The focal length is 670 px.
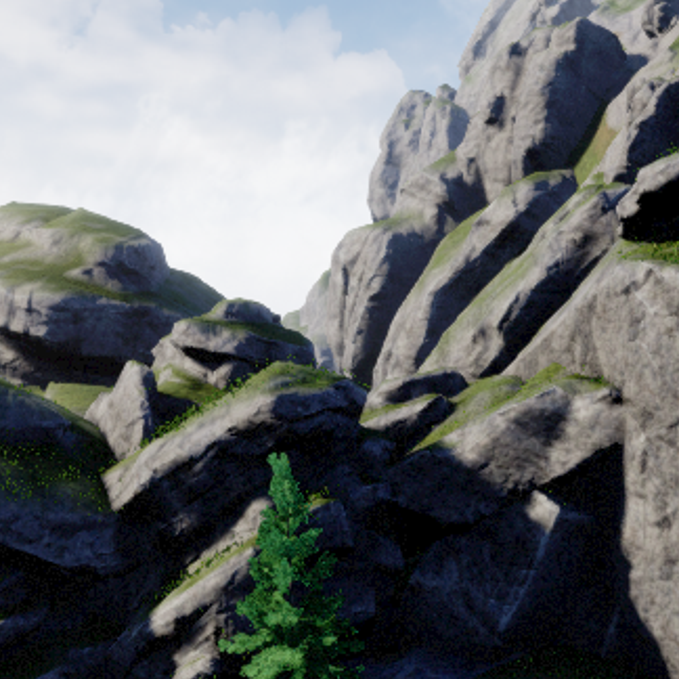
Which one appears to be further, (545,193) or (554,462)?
(545,193)

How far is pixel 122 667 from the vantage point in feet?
107

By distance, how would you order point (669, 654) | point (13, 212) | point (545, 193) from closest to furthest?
point (669, 654) → point (545, 193) → point (13, 212)

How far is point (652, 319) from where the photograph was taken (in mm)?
28414

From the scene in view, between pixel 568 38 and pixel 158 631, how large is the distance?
69259 mm

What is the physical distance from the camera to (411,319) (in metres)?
65.2

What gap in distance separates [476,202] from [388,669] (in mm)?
52029

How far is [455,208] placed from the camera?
74.2 metres

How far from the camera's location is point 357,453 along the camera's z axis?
32.8m

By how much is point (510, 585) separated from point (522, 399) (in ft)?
27.2

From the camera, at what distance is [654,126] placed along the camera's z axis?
50.2 meters

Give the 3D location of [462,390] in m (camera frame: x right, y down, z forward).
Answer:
(7.38, 2.76, 40.20)

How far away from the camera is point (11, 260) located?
6117 cm

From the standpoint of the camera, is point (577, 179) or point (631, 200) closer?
point (631, 200)

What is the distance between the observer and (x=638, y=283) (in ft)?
95.6

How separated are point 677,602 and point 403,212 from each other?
55.5m

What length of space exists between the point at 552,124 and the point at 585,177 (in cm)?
750

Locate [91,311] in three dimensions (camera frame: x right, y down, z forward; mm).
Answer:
(-19538, -2780, 56165)

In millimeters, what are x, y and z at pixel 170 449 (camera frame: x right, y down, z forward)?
(-7211, 4473, 31642)

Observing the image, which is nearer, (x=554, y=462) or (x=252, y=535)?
(x=252, y=535)

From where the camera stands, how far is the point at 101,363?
190 ft

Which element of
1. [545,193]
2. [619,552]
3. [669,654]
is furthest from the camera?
[545,193]

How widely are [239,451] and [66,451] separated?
10007 millimetres
